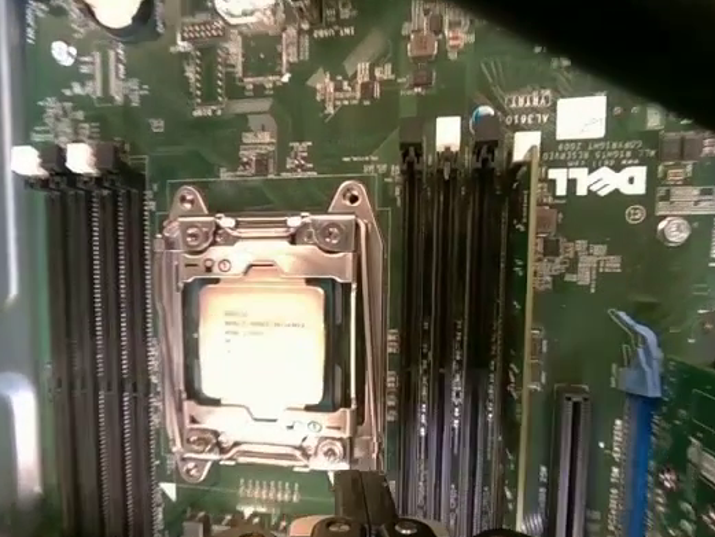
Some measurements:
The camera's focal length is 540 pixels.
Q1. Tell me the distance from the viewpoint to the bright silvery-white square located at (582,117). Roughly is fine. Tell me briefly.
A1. It's roughly 15 cm from the lens.

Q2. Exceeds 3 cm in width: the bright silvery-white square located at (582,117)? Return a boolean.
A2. false

